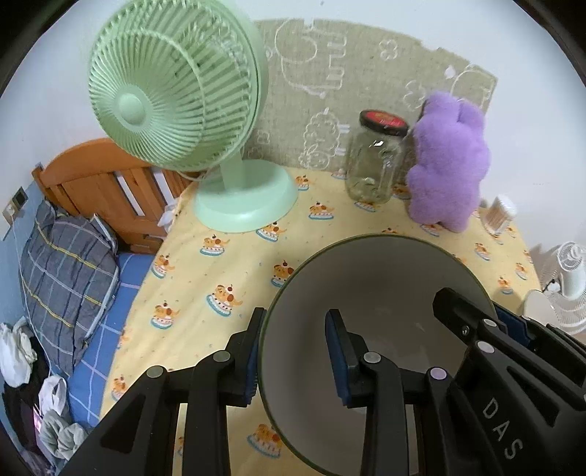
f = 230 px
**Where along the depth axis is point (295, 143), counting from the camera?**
Around 372 mm.

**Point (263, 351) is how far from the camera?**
Around 88 mm.

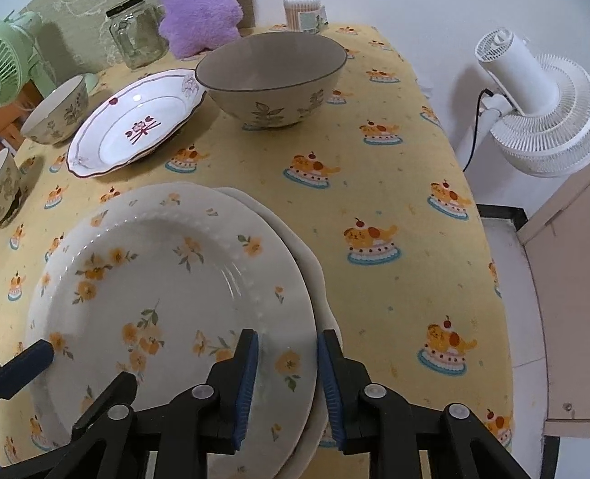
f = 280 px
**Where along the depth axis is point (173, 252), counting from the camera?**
Around 165 mm.

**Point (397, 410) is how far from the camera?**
Around 64 mm.

